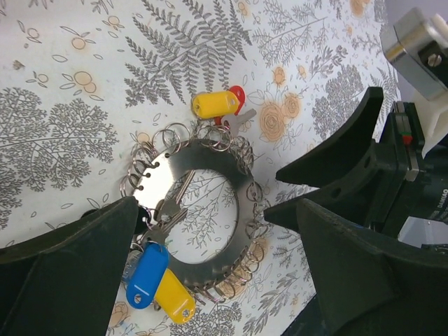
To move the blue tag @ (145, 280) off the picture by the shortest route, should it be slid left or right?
Left.
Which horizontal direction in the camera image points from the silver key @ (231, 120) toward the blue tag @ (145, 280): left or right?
Left.
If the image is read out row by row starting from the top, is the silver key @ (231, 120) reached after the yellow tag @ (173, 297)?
No.
